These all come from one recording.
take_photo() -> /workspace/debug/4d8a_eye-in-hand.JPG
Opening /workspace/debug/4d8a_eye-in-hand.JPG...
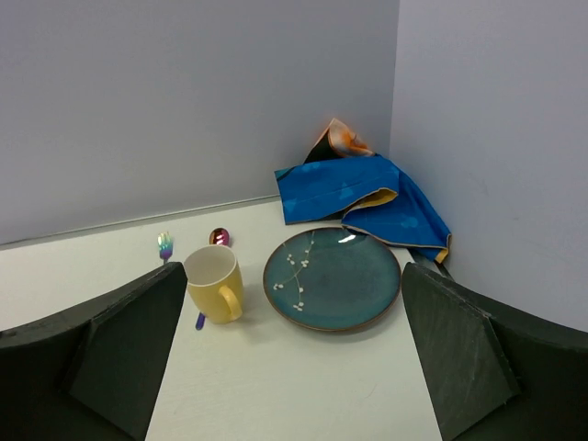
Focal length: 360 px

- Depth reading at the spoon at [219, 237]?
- That's 669 mm.
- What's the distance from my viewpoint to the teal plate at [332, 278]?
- Somewhere near 574 mm.
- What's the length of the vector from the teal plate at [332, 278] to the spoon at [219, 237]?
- Just about 228 mm.
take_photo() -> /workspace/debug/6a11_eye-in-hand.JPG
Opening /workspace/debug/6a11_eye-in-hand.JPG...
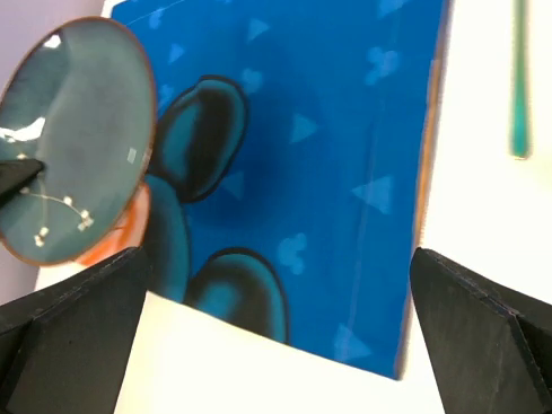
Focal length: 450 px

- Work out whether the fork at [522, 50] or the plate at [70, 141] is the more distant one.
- The more distant is the plate.
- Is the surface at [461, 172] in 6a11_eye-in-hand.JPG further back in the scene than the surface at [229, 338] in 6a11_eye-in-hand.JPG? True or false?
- false
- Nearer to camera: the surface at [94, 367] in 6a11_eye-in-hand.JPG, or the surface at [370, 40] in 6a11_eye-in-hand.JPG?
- The surface at [94, 367] in 6a11_eye-in-hand.JPG is closest.
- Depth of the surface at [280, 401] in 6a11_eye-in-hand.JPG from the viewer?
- The camera is 371 mm from the surface at [280, 401] in 6a11_eye-in-hand.JPG.
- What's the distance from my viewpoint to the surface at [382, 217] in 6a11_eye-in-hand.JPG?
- About 340 mm from the camera.
